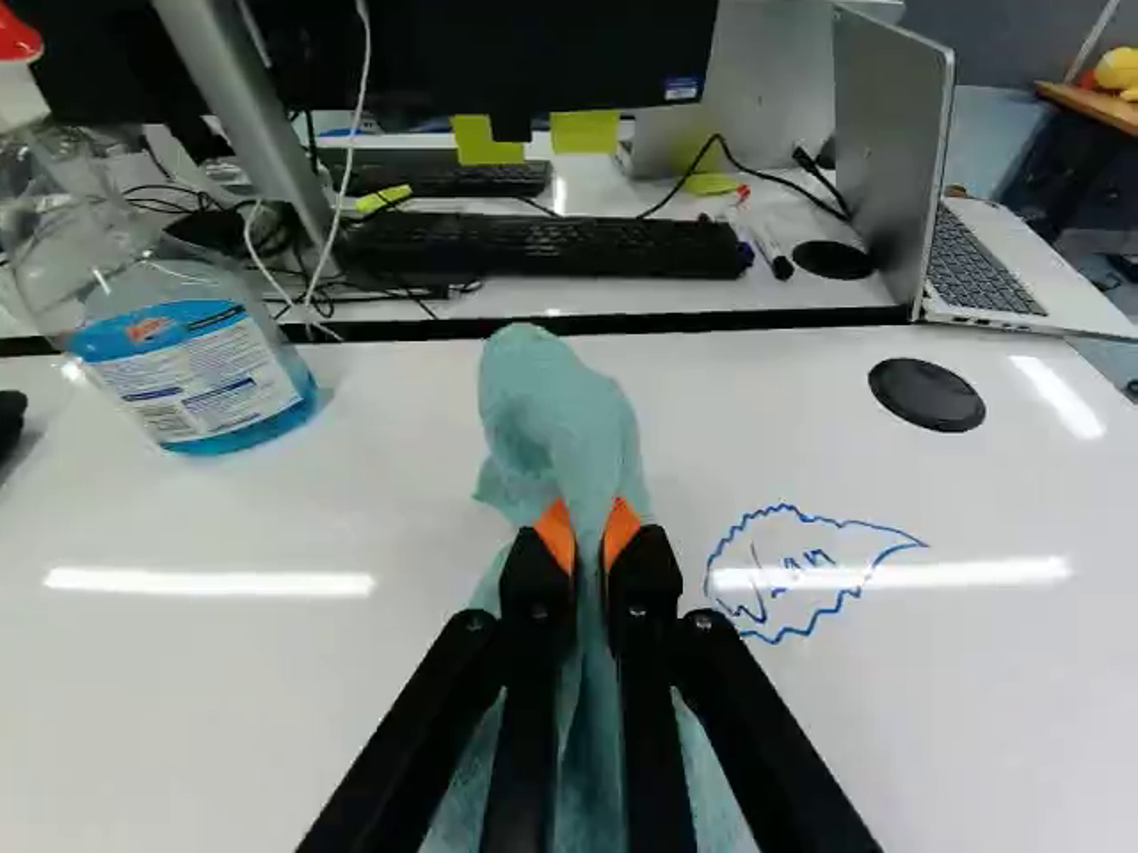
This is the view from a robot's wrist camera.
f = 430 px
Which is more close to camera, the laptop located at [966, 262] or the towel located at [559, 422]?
The towel
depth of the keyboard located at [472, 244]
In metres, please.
0.454 m
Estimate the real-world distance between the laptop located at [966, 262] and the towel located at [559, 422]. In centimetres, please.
57.4 cm
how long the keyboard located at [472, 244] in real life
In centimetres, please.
44.2 cm
